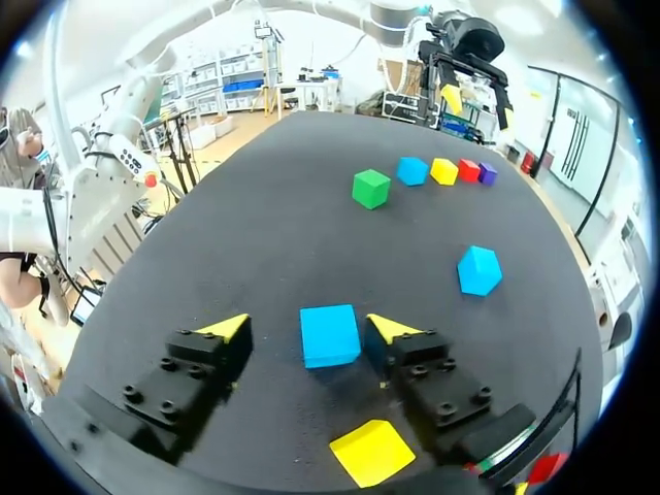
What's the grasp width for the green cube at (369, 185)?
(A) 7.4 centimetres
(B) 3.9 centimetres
B
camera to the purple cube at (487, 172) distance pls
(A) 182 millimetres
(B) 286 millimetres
B
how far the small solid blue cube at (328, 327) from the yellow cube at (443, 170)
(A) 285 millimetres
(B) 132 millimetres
A
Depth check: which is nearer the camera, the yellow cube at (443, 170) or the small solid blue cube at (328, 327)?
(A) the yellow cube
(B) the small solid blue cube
B
